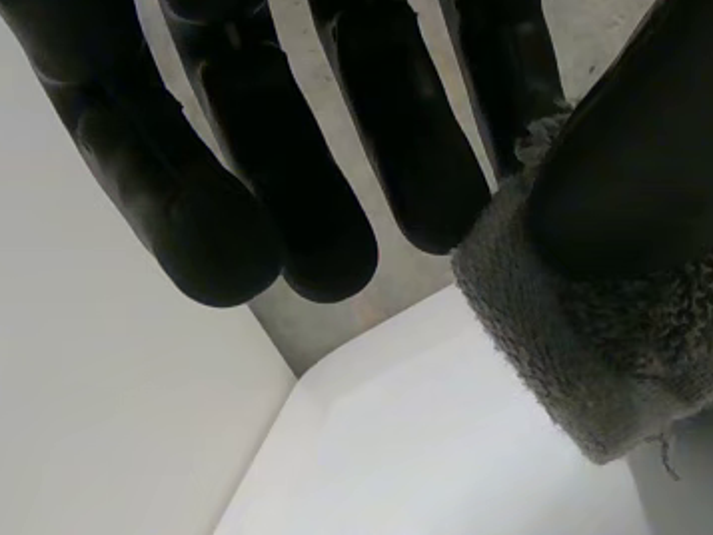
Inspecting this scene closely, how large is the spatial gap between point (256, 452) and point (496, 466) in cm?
29.2

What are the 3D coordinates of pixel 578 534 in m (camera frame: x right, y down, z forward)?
(0.071, 0.086, 0.241)

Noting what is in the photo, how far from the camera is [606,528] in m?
0.235

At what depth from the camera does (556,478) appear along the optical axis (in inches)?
10.96

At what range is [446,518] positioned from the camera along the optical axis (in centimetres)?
30.5

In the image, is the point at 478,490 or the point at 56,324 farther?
the point at 56,324

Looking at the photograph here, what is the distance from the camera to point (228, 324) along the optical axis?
0.647 meters

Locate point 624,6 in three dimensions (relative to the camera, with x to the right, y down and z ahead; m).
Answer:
(0.211, -0.206, 0.609)

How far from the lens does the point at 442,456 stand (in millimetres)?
360

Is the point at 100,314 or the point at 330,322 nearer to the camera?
the point at 100,314

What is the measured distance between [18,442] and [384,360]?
26.3 centimetres

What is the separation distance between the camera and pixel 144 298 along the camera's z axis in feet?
1.822

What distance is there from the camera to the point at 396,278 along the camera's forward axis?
689 mm

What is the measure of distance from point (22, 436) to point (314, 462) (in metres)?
0.158

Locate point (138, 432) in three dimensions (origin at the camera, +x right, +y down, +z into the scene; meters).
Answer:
(-0.126, 0.097, 0.469)

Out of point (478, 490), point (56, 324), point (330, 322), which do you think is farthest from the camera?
point (330, 322)

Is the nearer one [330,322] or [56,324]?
[56,324]

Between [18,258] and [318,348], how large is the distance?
11.99 inches

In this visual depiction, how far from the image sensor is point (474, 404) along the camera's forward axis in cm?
39.3

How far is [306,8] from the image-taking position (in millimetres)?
648

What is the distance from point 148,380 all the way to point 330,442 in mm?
122

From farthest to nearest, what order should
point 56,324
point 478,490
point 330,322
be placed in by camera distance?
1. point 330,322
2. point 56,324
3. point 478,490

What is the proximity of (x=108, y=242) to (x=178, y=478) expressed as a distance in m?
0.173
